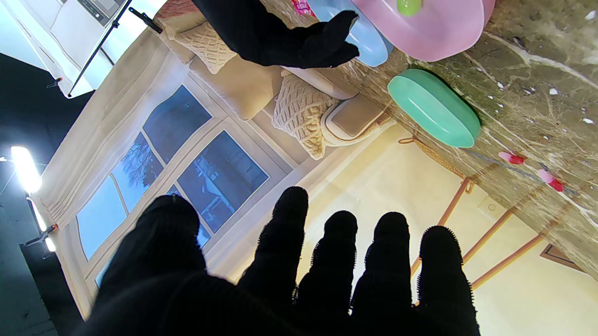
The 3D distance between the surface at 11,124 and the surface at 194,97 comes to 124.0in.
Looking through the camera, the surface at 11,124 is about 100.5in away.
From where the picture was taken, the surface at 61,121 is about 104.6in away.
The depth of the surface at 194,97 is 32.7in.
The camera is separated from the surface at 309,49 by 8.3in.
